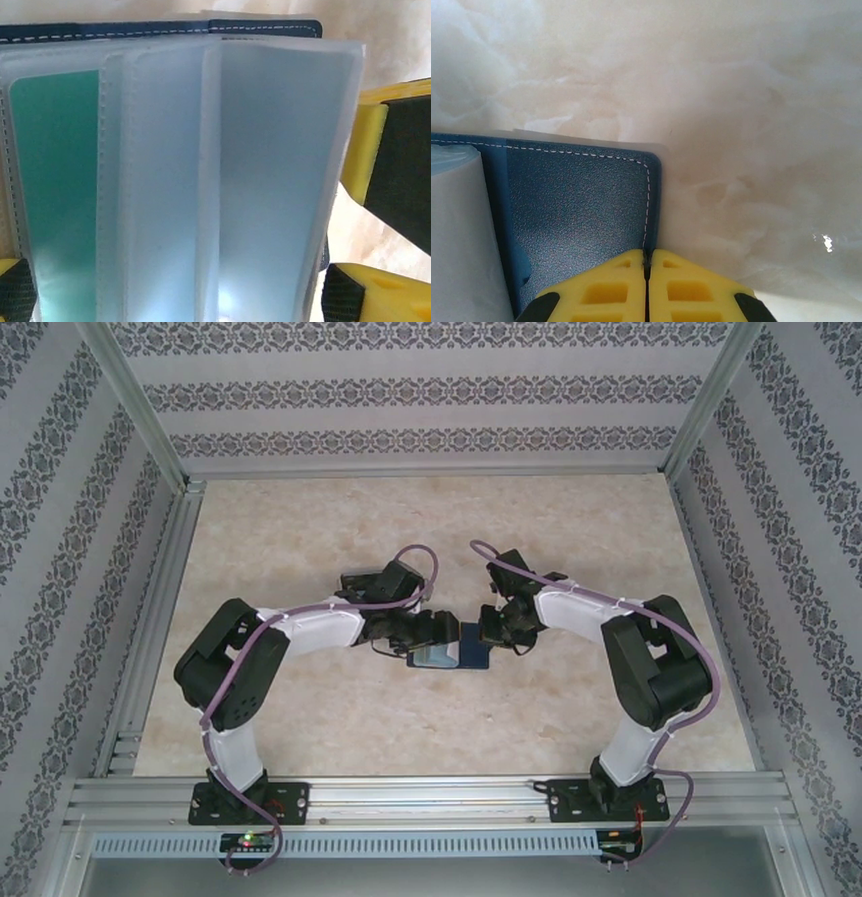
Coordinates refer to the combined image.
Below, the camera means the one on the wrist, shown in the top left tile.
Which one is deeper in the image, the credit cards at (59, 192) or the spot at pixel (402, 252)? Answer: spot at pixel (402, 252)
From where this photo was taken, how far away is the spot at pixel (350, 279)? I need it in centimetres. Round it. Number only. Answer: 9
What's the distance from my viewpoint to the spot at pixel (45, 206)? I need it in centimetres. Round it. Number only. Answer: 8
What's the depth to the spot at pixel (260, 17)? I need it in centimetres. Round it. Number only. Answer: 14
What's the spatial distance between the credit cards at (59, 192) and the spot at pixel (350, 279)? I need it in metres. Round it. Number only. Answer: 0.06
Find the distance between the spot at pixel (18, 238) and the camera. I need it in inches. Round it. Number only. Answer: 3
